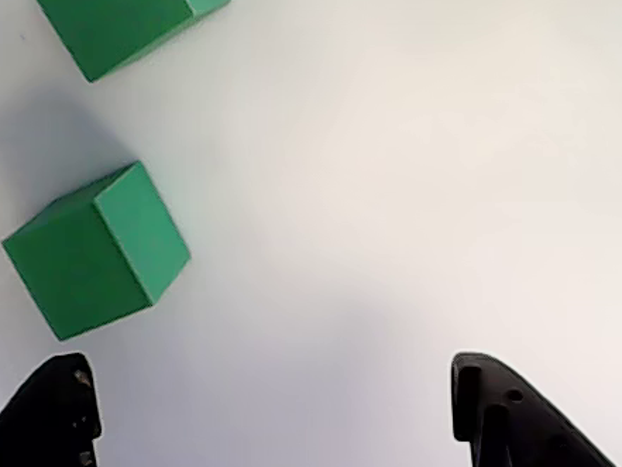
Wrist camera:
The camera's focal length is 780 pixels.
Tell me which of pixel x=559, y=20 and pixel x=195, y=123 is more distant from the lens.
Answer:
Pixel x=195, y=123.
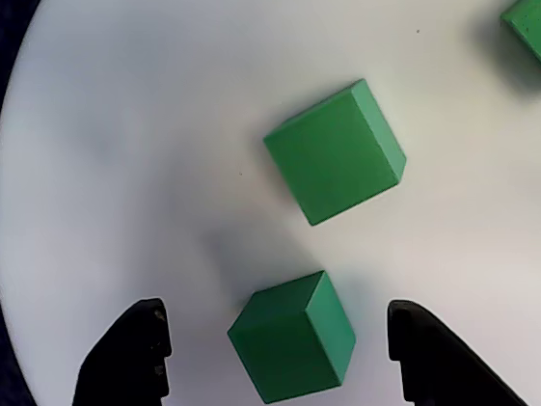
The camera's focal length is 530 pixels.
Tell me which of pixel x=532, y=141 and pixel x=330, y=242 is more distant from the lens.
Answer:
Pixel x=330, y=242.
